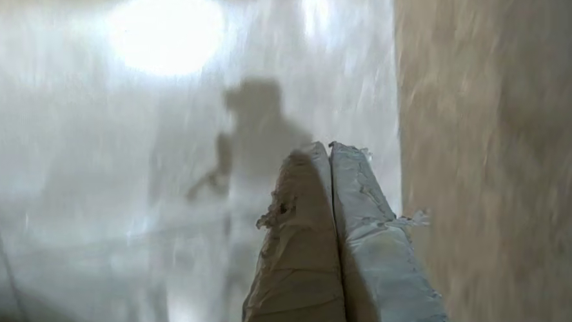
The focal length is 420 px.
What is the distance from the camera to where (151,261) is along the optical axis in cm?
59.5

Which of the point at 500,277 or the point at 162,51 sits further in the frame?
the point at 162,51

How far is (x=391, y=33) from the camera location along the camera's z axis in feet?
1.898

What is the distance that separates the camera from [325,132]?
60.4 cm

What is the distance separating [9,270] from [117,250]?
5.60 inches

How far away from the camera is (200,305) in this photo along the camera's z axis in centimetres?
62.4

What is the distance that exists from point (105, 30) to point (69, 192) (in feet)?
0.707

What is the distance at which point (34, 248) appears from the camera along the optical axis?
56.0 centimetres

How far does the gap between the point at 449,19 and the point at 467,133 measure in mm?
121

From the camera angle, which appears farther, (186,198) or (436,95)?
(186,198)

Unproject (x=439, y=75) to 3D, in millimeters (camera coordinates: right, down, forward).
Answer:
(175, -97, 479)

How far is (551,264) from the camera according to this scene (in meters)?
0.354

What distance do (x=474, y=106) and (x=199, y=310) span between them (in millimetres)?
476

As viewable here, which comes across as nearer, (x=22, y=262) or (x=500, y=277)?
(x=500, y=277)

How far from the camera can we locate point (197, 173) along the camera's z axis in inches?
22.89

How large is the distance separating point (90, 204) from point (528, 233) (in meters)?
0.522

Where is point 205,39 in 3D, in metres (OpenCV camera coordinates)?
(-0.104, -0.156, 0.548)

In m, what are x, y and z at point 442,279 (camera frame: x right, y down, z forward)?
(0.210, 0.159, 0.549)

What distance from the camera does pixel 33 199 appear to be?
547 millimetres

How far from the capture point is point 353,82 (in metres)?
0.597

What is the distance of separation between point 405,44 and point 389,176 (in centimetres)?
19.7
